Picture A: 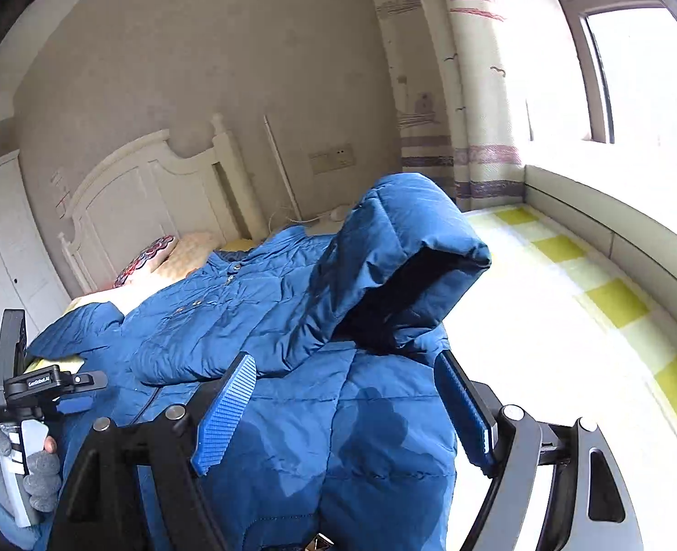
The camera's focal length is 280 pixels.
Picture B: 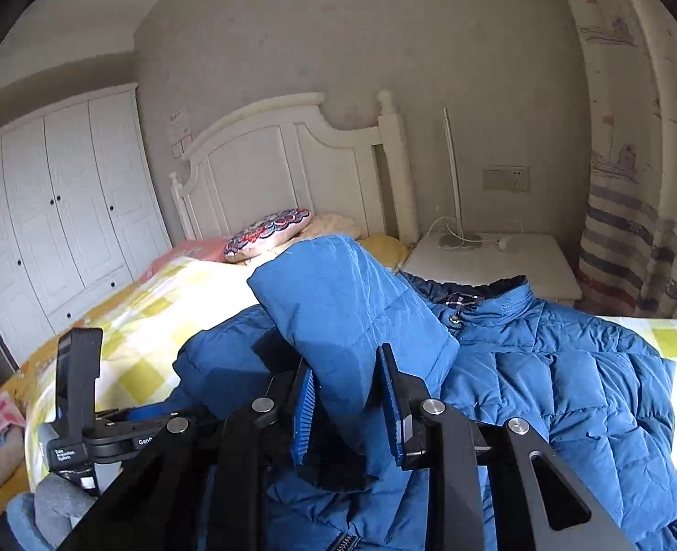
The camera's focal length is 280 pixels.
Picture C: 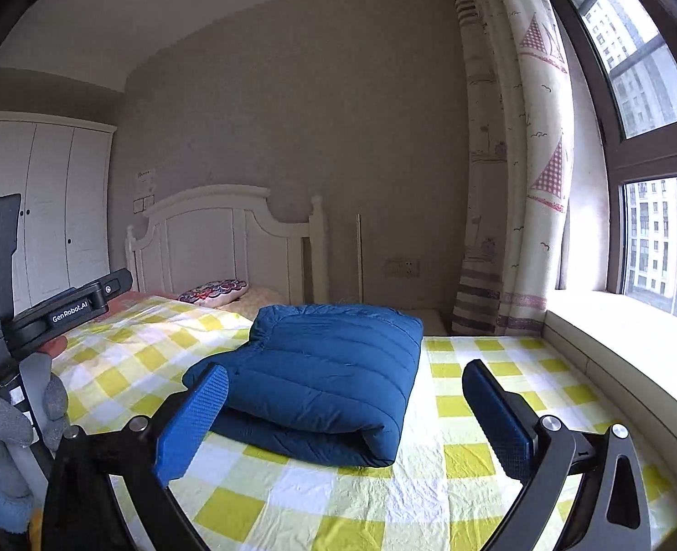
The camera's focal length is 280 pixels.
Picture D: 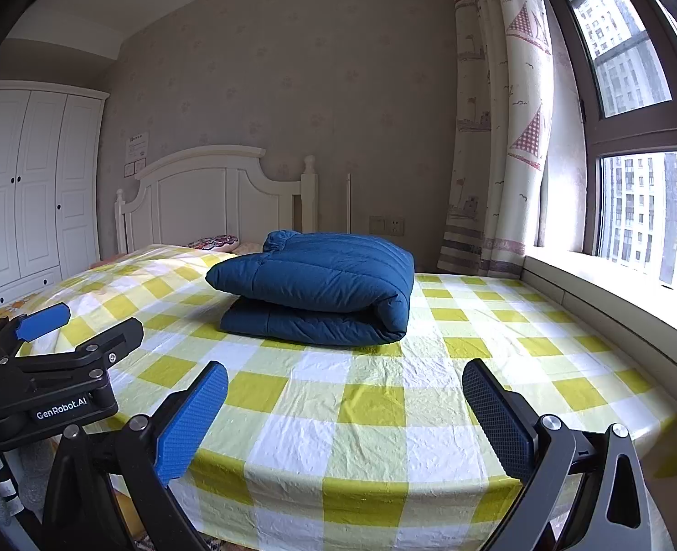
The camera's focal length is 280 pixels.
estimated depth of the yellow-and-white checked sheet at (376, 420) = 21 centimeters.
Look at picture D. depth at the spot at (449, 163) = 124 centimeters.
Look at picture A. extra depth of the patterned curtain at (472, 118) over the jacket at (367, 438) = 21 centimeters.
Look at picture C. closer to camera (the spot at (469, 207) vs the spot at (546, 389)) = The spot at (546, 389).
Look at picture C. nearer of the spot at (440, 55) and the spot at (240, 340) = The spot at (240, 340).
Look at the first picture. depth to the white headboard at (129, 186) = 106 centimeters.
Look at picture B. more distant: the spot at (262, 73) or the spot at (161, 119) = The spot at (161, 119).
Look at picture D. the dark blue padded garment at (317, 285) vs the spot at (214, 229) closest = The dark blue padded garment at (317, 285).
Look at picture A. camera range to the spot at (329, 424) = 15 centimeters.
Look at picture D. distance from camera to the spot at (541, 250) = 72 centimeters.
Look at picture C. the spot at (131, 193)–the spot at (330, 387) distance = 223 centimeters.
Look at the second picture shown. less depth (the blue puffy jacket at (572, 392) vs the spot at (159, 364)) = The blue puffy jacket at (572, 392).
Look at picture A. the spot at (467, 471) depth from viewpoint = 11 centimeters.
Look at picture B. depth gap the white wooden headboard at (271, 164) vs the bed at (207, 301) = 75 centimeters.
